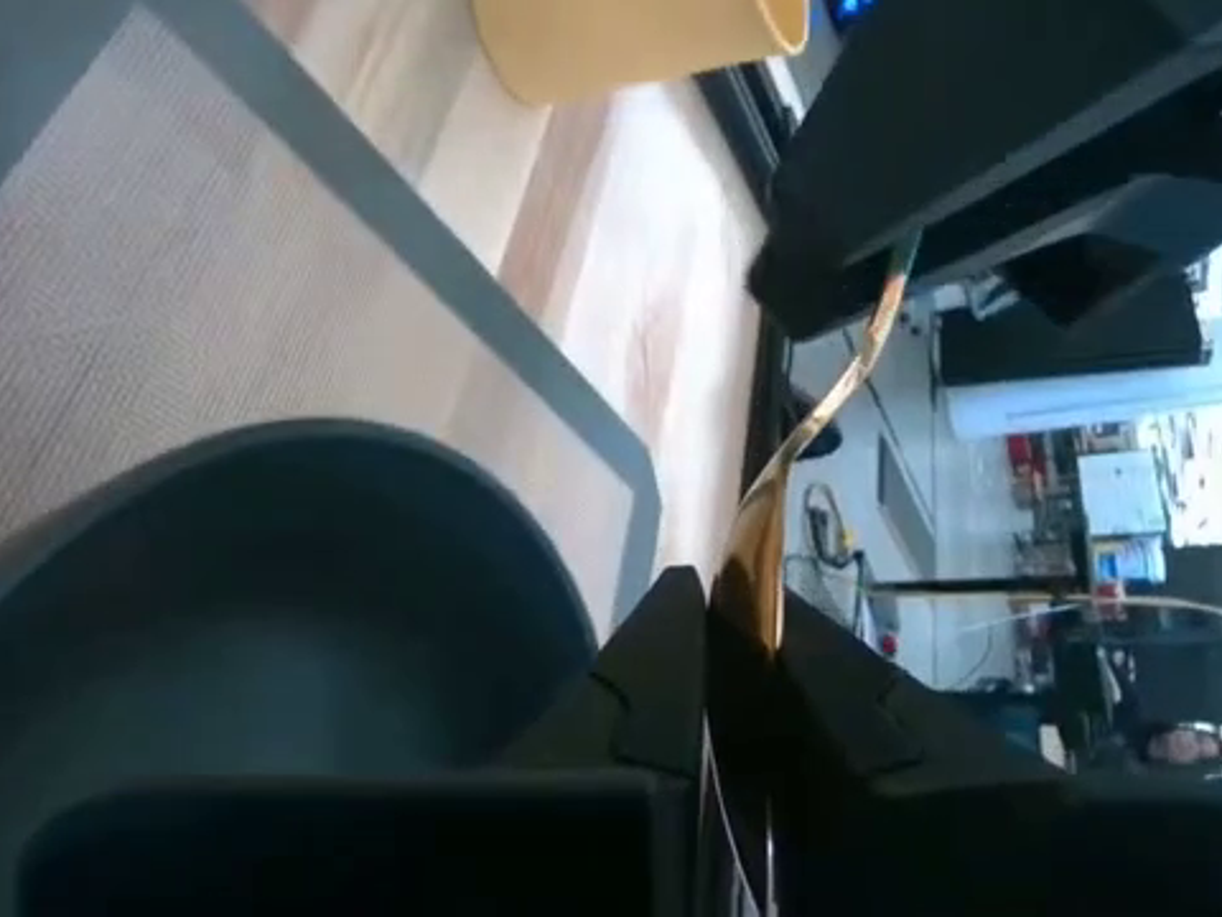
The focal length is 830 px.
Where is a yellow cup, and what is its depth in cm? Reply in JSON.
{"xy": [574, 49], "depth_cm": 29.2}
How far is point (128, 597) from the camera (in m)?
0.14
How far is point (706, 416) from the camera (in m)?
0.44
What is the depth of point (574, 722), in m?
0.07
